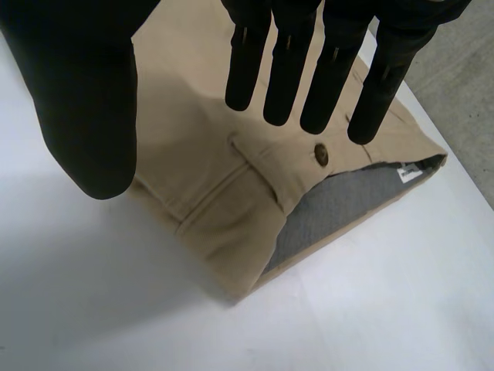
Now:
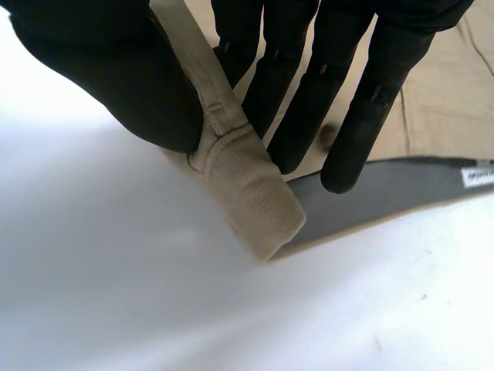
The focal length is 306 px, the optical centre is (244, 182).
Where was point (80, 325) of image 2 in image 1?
out of view
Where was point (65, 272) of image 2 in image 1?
out of view
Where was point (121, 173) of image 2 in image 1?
out of view
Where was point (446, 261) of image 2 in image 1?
out of view
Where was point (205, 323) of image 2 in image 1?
out of view
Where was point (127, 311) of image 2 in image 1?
out of view
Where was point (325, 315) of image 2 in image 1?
out of view
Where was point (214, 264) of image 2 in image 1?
out of view
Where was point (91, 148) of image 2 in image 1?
out of view
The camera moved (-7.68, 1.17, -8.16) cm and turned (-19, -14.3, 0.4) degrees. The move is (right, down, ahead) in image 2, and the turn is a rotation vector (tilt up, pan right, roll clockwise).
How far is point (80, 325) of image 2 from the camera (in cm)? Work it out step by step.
Match in image 1: out of view, so can't triangulate
Depth ≈ 18.2 cm
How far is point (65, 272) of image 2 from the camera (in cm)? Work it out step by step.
Match in image 1: out of view, so can't triangulate
Depth ≈ 18.4 cm
